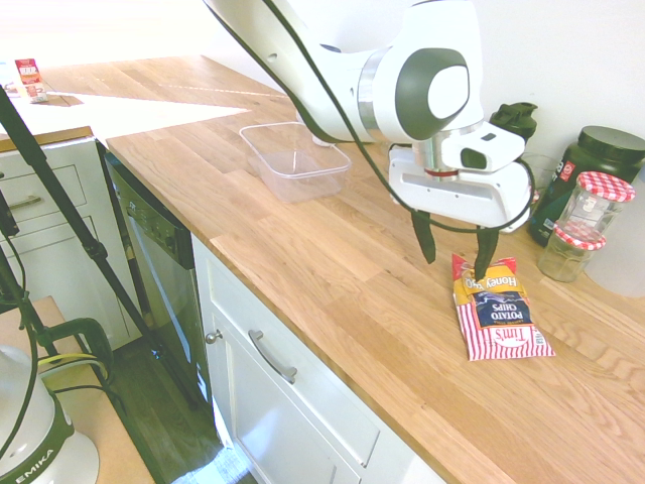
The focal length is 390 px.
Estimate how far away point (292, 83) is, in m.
0.411
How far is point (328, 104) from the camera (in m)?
0.416
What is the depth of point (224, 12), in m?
0.319
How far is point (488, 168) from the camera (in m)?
0.424
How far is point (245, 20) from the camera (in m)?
0.330
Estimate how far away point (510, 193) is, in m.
0.427
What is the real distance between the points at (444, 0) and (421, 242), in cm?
31.7
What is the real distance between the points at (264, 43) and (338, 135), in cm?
12.4
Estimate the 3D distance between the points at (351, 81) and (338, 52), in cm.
6.4
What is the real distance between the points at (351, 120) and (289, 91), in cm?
7.9
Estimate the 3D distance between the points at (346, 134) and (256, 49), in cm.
12.5
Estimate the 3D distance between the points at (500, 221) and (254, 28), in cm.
33.3
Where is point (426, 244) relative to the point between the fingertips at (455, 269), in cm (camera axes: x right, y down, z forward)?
-3.9, -3.7, 0.9
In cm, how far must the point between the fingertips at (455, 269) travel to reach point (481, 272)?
5.6
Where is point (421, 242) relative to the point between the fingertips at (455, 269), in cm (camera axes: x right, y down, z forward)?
-4.5, -4.0, 1.5
